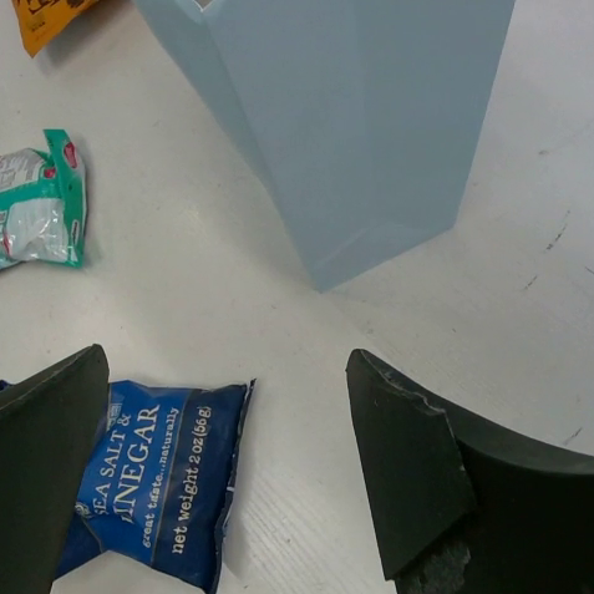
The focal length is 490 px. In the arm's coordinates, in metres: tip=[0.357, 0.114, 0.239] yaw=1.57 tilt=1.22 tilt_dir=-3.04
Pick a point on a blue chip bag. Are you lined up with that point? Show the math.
Blue chip bag: pixel (153, 481)
Where the gripper would land if lowered straight down: (314, 421)
Gap right in the picture ≈ -0.099 m
Gap up in the picture ≈ -0.041 m
Picture right, in the arm's axes = (cos(yaw), sin(yaw)) = (cos(1.57), sin(1.57)) = (0.001, 1.000)
Picture up, in the arm's axes = (-sin(yaw), cos(yaw)) = (-1.000, 0.001)
Move = gap right × picture right + gap up × picture up = -0.099 × (0.001, 1.000) + (-0.041) × (-1.000, 0.001) = (0.041, -0.099) m
Goal = tip + move = (0.357, 0.114) + (0.041, -0.099) = (0.398, 0.015) m
Distance to move = √(0.041² + (-0.099)²) = 0.107 m
Lined up (within 0.02 m)? 0.107 ≥ 0.02, so no
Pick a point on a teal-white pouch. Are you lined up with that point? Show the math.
Teal-white pouch: pixel (24, 218)
Where the gripper would land if lowered straight down: (314, 421)
Gap right in the picture ≈ -0.249 m
Gap up in the picture ≈ 0.177 m
Picture right, in the arm's axes = (cos(yaw), sin(yaw)) = (cos(1.57), sin(1.57)) = (0.001, 1.000)
Picture up, in the arm's axes = (-sin(yaw), cos(yaw)) = (-1.000, 0.001)
Move = gap right × picture right + gap up × picture up = -0.249 × (0.001, 1.000) + 0.177 × (-1.000, 0.001) = (-0.177, -0.249) m
Goal = tip + move = (0.357, 0.114) + (-0.177, -0.249) = (0.180, -0.135) m
Distance to move = √((-0.177)² + (-0.249)²) = 0.305 m
Lined up (within 0.02 m)? 0.305 ≥ 0.02, so no
